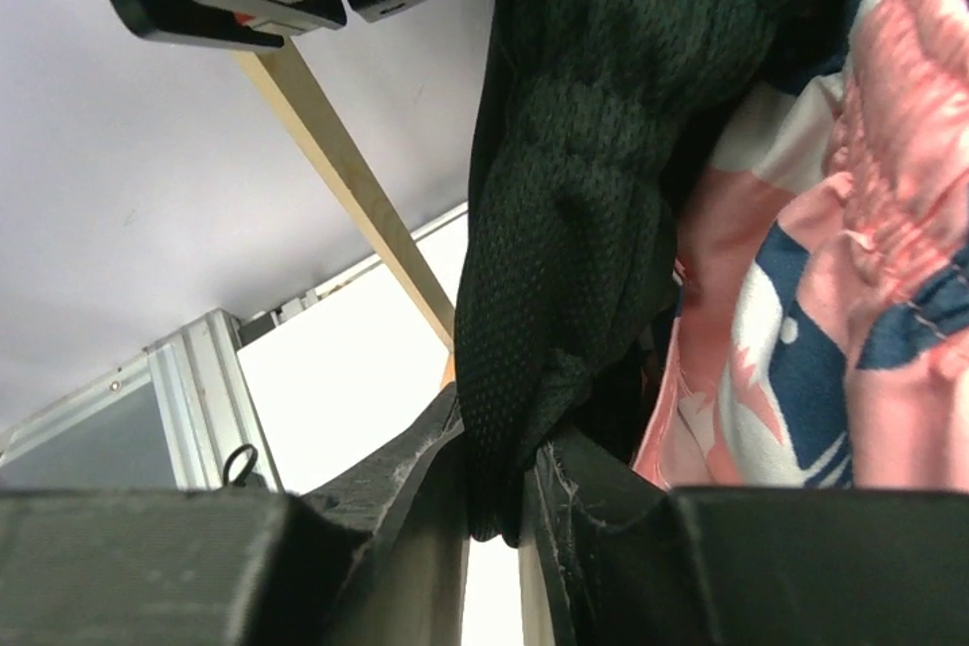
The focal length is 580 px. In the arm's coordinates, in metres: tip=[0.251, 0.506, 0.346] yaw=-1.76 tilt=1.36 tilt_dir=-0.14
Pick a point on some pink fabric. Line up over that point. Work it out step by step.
Pink fabric: at (946, 411)
Where the gripper would land: (494, 391)
Gap right in the image ≈ 0.091 m
Gap up in the image ≈ -0.018 m
Image right, in the arm's axes = (cos(yaw), sin(yaw)) = (cos(-1.76), sin(-1.76)) = (-0.188, -0.982)
Image up, in the arm's axes = (-sin(yaw), cos(yaw)) = (0.982, -0.188)
Move = gap right × image right + gap up × image up = 0.091 × (-0.188, -0.982) + (-0.018) × (0.982, -0.188) = (-0.035, -0.086) m
New position = tip + move = (0.251, 0.506) + (-0.035, -0.086) = (0.216, 0.420) m
Length of the move = √((-0.035)² + (-0.086)²) = 0.093 m
Lined up already (within 0.02 m)? 0.093 ≥ 0.02, so no
